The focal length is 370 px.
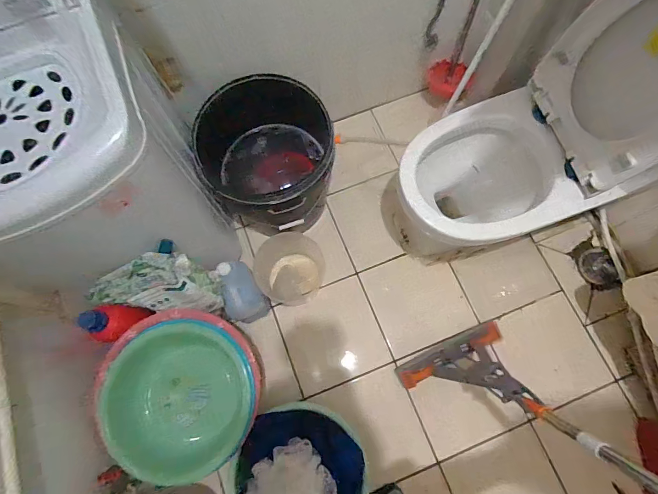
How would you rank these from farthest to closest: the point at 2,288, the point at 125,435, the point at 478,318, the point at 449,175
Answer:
1. the point at 478,318
2. the point at 449,175
3. the point at 125,435
4. the point at 2,288

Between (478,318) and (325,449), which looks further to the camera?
(478,318)

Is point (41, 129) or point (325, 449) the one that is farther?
point (325, 449)

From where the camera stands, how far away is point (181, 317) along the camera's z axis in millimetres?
972

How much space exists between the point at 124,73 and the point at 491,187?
3.111 ft

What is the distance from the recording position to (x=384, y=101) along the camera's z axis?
1.375 metres

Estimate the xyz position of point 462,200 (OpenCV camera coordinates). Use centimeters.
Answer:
(40.9, -14.2, 112.3)

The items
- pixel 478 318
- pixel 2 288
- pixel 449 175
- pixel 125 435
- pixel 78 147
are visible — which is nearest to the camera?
pixel 78 147

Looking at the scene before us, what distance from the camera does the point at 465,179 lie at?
1.099 metres

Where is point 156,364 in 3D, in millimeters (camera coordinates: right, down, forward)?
(-458, 310, 974)

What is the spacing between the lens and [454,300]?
4.145ft

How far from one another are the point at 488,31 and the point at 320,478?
1.342 m

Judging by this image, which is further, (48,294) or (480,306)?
(480,306)

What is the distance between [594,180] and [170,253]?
0.968 meters

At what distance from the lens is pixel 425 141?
0.941 m

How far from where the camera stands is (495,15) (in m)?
1.092

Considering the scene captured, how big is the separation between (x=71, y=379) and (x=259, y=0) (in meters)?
1.152

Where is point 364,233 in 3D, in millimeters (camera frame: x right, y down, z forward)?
(130, -49, 1344)

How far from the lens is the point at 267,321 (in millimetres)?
1214

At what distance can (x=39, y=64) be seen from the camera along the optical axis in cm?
64.7

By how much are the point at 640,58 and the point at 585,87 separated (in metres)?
0.112

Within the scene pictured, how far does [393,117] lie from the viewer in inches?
55.80

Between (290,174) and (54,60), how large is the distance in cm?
64.5
